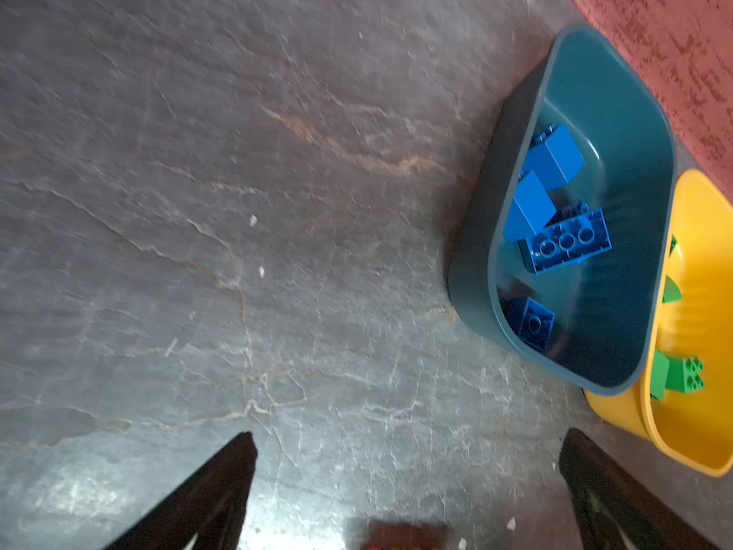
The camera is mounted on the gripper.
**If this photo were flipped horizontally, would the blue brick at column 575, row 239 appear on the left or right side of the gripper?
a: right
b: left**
b

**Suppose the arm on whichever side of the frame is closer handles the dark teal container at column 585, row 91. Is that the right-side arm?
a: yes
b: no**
a

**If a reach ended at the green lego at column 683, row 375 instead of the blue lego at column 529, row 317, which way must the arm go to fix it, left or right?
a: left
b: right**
a

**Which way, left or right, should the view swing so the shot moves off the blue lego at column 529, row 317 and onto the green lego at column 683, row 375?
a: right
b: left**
a

